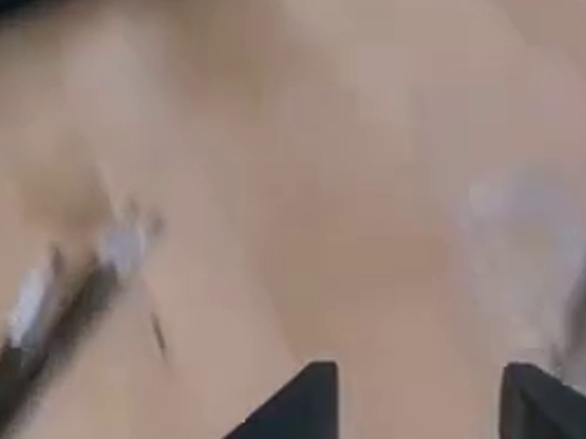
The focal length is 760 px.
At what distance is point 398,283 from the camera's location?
334 millimetres

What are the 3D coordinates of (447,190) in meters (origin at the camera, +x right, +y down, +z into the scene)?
(0.074, -0.014, 0.358)

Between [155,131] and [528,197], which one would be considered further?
[155,131]

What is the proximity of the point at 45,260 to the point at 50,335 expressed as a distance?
0.046 metres

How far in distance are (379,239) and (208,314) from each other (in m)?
0.086

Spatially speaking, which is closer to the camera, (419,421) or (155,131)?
(419,421)

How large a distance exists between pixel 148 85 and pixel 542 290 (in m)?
0.262

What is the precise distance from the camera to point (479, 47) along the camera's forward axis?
0.410m

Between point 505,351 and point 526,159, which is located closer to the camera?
point 505,351

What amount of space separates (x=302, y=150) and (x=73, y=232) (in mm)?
126

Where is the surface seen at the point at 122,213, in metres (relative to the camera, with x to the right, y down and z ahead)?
(-0.087, -0.002, 0.403)

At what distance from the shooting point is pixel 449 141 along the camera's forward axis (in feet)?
1.237

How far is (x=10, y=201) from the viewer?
429 millimetres

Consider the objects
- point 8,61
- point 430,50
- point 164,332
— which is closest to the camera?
point 164,332

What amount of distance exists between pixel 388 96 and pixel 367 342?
146 millimetres

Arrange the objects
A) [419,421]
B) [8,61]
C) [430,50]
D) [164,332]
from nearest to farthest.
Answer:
[419,421] → [164,332] → [430,50] → [8,61]

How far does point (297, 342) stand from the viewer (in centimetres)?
32.9

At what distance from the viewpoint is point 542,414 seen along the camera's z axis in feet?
0.278

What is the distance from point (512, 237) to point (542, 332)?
5.0 cm

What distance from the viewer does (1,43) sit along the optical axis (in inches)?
20.47

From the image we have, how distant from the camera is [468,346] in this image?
30.7 cm

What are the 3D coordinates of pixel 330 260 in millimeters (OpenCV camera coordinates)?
(18, 19, 350)

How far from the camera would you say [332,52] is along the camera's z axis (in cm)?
43.6
